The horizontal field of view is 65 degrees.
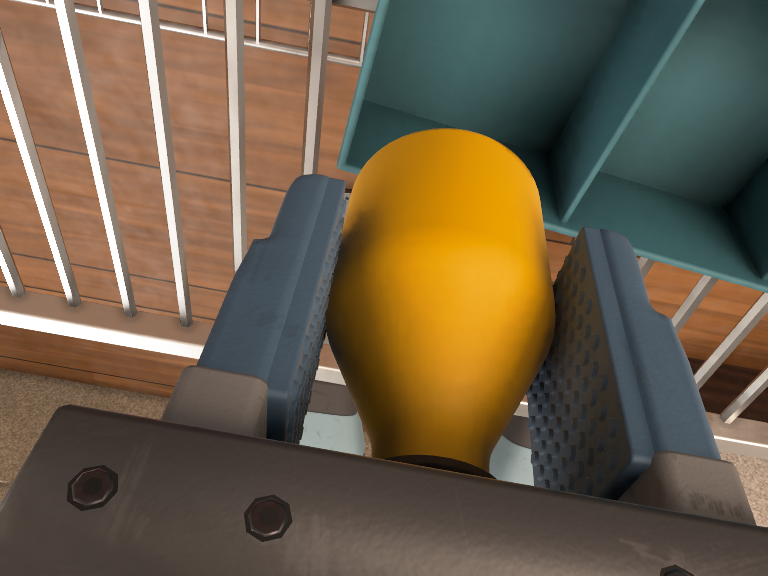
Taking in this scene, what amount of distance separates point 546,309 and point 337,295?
40mm

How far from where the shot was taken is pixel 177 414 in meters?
0.073

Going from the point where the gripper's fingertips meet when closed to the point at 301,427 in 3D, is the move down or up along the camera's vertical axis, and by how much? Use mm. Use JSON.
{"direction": "down", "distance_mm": 30}

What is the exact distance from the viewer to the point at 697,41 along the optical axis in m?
0.221

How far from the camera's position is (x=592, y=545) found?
0.209ft

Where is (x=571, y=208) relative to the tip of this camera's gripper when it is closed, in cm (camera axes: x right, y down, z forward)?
(5.6, -2.6, 9.0)

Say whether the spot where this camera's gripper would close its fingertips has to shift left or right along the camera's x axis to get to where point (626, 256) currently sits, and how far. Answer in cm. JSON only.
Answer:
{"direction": "right", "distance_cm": 3.2}

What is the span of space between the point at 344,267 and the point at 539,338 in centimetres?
3.9

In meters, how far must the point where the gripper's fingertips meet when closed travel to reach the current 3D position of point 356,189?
0.029

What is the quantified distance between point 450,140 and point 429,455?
0.239 ft

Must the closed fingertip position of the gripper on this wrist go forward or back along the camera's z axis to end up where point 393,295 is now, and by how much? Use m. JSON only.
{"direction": "back", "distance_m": 0.025}

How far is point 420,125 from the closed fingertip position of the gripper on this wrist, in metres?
0.134

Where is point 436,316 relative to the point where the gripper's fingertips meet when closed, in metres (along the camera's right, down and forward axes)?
(-0.004, 0.009, -0.028)

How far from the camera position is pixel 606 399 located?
93 millimetres

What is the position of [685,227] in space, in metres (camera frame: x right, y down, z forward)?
(0.125, -0.025, 0.249)

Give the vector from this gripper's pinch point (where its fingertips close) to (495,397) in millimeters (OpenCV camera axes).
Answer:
(6, 22, -29)

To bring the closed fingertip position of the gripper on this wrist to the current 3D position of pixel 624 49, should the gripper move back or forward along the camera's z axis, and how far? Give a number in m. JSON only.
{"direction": "forward", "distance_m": 0.079}

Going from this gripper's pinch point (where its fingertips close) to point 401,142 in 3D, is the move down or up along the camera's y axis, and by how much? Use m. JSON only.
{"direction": "up", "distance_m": 0.030}

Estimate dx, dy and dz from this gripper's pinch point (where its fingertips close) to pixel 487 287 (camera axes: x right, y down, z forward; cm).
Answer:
(0.5, 0.4, -2.6)

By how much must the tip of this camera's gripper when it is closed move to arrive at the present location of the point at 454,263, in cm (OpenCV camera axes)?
(-0.1, -0.1, -2.5)
